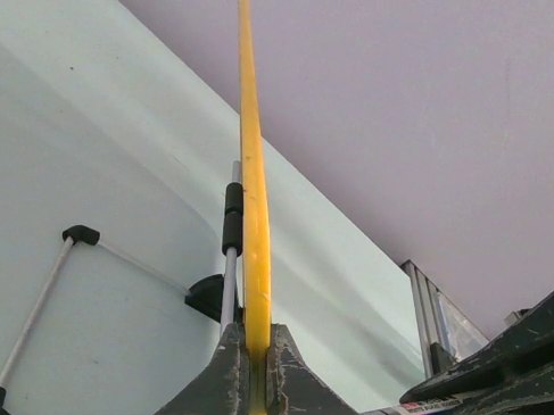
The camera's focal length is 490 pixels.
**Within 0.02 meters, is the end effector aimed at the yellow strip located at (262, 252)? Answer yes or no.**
No

